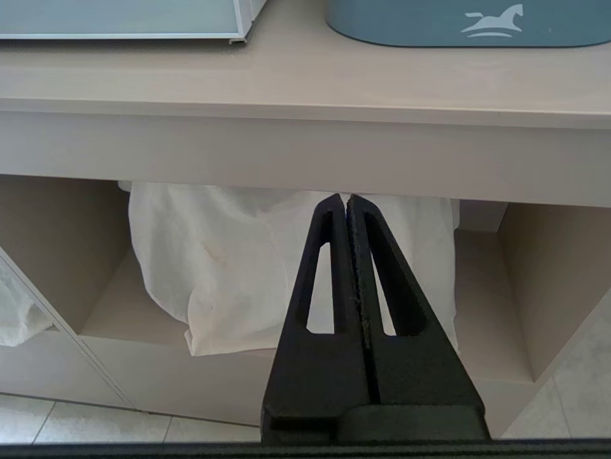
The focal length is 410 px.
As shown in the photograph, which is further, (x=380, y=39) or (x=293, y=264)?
(x=293, y=264)

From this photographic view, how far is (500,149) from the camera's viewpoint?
376 millimetres

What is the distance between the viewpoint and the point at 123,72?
1.391 ft

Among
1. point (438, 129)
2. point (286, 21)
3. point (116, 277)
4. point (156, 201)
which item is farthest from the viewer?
point (116, 277)

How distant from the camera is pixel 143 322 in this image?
0.80m

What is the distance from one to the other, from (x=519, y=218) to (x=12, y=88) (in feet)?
2.72

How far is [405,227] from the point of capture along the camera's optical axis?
0.58 meters

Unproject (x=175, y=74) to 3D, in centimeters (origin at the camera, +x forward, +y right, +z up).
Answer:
(41.5, -13.1, 15.5)

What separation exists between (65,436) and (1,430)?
0.21 meters

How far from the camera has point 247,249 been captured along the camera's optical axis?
2.193 feet

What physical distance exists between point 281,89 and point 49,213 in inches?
21.03

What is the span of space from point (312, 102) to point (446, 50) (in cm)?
17.1

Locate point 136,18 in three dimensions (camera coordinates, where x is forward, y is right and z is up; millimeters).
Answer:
(430, -177, 219)

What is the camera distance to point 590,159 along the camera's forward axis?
0.37 m

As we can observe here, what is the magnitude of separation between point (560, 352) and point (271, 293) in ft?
1.53

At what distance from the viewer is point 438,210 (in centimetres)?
61.6

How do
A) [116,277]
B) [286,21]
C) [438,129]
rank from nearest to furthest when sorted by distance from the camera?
[438,129]
[286,21]
[116,277]

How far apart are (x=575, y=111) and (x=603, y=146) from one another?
0.171 ft

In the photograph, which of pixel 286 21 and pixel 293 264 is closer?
pixel 286 21

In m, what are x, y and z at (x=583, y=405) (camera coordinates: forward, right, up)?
(1.054, 0.722, -0.456)

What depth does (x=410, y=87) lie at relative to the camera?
378mm

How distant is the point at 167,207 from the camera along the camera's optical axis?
639mm

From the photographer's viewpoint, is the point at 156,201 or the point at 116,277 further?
the point at 116,277
